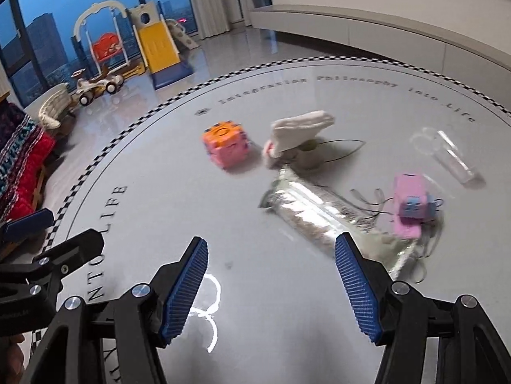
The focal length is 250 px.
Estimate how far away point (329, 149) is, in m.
0.285
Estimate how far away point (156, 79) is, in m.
1.891
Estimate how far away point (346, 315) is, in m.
0.153
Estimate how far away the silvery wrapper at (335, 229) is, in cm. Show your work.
True size: about 4.0 cm
Opposite edges: (323, 250), (350, 204)
Size in the image = sqrt((350 - 323)^2 + (250 - 204)^2) = 53 px
Distance from the camera = focal length * true size / size in the image = 250 * 4.0 / 53 = 18.9 cm
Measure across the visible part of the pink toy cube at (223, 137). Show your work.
True size: about 5.2 cm
Opposite edges: (217, 123), (236, 163)
Size in the image = sqrt((236 - 217)^2 + (163 - 123)^2) = 44 px
